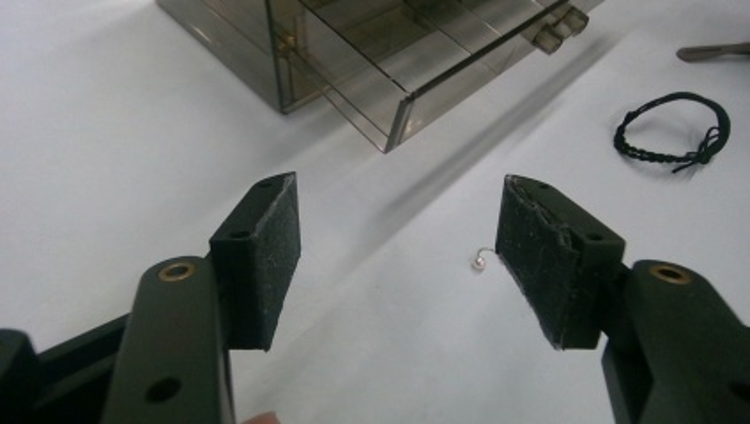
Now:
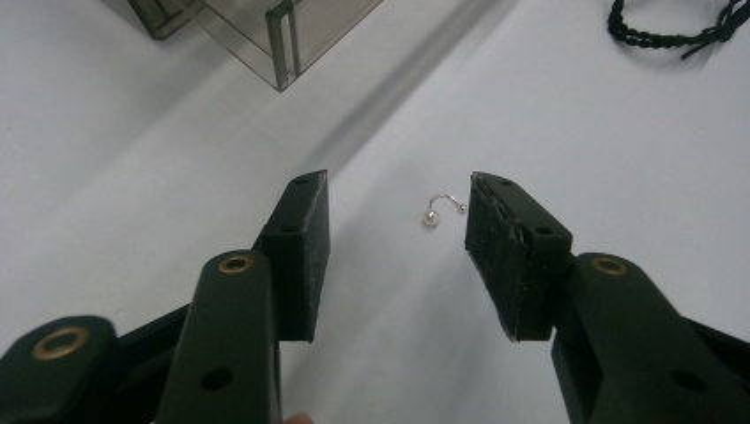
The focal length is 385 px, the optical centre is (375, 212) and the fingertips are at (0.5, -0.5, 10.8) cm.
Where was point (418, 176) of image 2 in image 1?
[469, 232]
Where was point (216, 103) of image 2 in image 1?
[321, 161]
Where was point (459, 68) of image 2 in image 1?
[501, 159]
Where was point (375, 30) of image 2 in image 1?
[440, 126]
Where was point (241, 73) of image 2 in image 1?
[346, 139]
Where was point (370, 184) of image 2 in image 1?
[431, 233]
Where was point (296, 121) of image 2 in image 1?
[378, 181]
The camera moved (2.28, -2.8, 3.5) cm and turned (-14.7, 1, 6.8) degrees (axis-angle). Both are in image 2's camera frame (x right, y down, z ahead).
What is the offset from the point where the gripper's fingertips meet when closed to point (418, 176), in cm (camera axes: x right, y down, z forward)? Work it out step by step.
Same point in image 1: (469, 232)
Lens distortion: small
Corrected for the turn = (469, 232) rotated by (14.7, -1, -6.8) degrees = (460, 121)
Disparity in y = 121 − 176 = -55 px
Pixels from centre = 121 − 212 = -91 px
Depth = (focal length × move down − pixels from centre × move ahead) ÷ disparity = (385 × (-2.8) − (-91) × 3.5) ÷ (-55) = (-1078 − (-318.5)) ÷ (-55) = -759.5 ÷ (-55) = 13.8 cm
Right of the camera = (x − centre x) × depth ÷ focal length = (418 − 375) × 13.8 ÷ 385 = 1.5 cm
Down from the camera = (y − centre y) × depth ÷ focal length = (176 − 212) × 13.8 ÷ 385 = -1.3 cm
Offset = (right, down, depth) − fingertips = (1.5, -1.3, 13.8) − (0.5, -0.5, 10.8) = (1.0, -0.8, 3.0) cm
Would the fingertips close on that exact spot? no
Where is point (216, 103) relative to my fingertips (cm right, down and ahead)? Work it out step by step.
Same point in image 1: (321, 161)
Lens distortion: small
Corrected for the turn = (321, 161) rotated by (14.7, -1, -6.8) degrees = (298, 62)
Disparity in x = 298 − 216 = 82 px
Pixels from centre = 298 − 375 = -77 px
Depth = (focal length × move right − pixels from centre × move ahead) ÷ disparity = (385 × 2.28 − (-77) × 3.5) ÷ 82 = (877.8 − (-269.5)) ÷ 82 = 1147.3 ÷ 82 = 14.0 cm
Right of the camera = (x − centre x) × depth ÷ focal length = (216 − 375) × 14.0 ÷ 385 = -5.8 cm
Down from the camera = (y − centre y) × depth ÷ focal length = (103 − 212) × 14.0 ÷ 385 = -4.0 cm
Offset = (right, down, depth) − fingertips = (-5.8, -4.0, 14.0) − (0.5, -0.5, 10.8) = (-6.3, -3.5, 3.2) cm
Would the fingertips close on that exact spot? no
